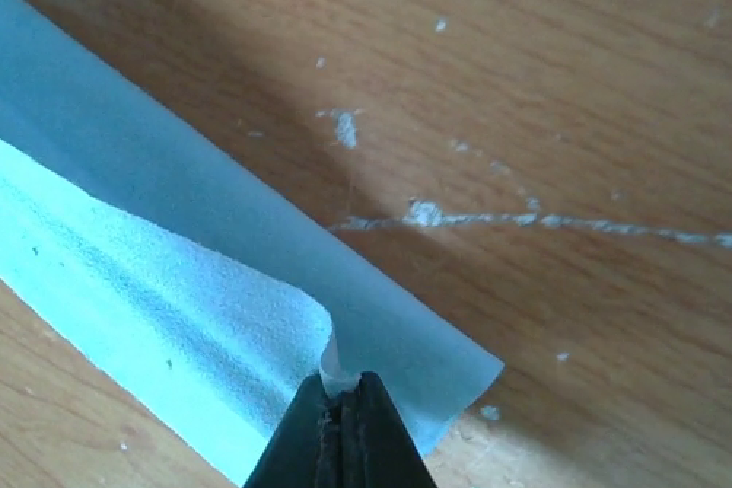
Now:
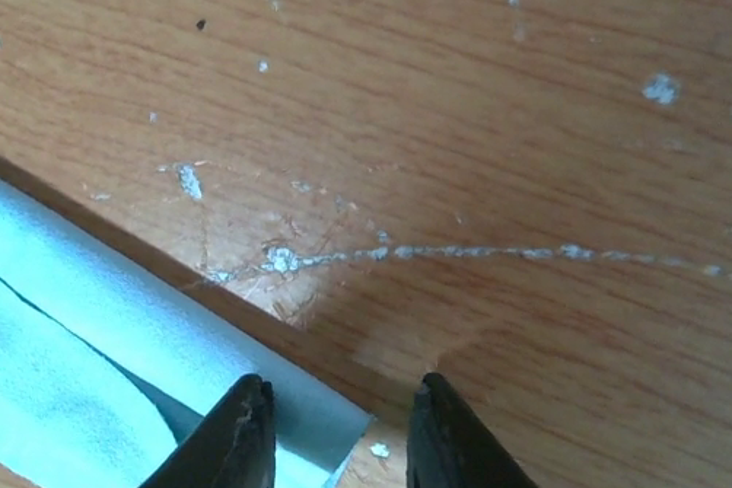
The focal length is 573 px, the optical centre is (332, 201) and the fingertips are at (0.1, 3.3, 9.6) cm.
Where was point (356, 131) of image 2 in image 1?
[524, 98]
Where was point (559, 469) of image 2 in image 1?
[676, 458]
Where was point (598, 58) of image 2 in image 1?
out of view
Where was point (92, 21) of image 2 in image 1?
out of view
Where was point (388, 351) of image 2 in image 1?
[518, 316]
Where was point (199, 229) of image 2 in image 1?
[347, 175]
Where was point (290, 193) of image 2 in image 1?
[446, 150]
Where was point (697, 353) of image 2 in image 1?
out of view
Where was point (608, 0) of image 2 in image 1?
out of view
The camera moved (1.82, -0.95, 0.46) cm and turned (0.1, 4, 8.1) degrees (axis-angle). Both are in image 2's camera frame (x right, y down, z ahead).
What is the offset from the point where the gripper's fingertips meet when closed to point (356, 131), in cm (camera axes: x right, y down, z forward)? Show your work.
In image 1: (524, 98)
Lens distortion: small
Corrected for the turn = (524, 98) rotated by (-0.1, -4, -8.1) degrees = (465, 78)
Disparity in x = 465 - 356 = 109 px
Pixels from centre = 465 - 332 = 133 px
Depth = (focal length × move right - pixels from centre × move ahead) / disparity = (573 × 1.82 - 133 × 0.46) / 109 = (1042.86 - 61.18) / 109 = 981.68 / 109 = 9.0 cm
Right of the camera = (x - centre x) × depth / focal length = (356 - 332) × 9.0 / 573 = 0.4 cm
Down from the camera = (y - centre y) × depth / focal length = (131 - 201) × 9.0 / 573 = -1.1 cm
Offset = (right, down, depth) - fingertips = (0.4, -1.1, 9.0) - (0.1, 3.3, 9.6) = (0.3, -4.4, -0.6) cm
Would the fingertips close on that exact spot? no
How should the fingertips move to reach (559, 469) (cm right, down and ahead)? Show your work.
In image 1: (676, 458)
Lens distortion: small
Corrected for the turn = (676, 458) rotated by (-0.1, -4, -8.1) degrees = (655, 403)
Disparity in x = 655 - 559 = 96 px
Pixels from centre = 655 - 332 = 323 px
Depth = (focal length × move right - pixels from centre × move ahead) / disparity = (573 × 1.82 - 323 × 0.46) / 96 = (1042.86 - 148.58) / 96 = 894.28 / 96 = 9.3 cm
Right of the camera = (x - centre x) × depth / focal length = (559 - 332) × 9.3 / 573 = 3.7 cm
Down from the camera = (y - centre y) × depth / focal length = (469 - 201) × 9.3 / 573 = 4.3 cm
Offset = (right, down, depth) - fingertips = (3.7, 4.3, 9.3) - (0.1, 3.3, 9.6) = (3.6, 1.0, -0.3) cm
Would the fingertips close on that exact spot? maybe
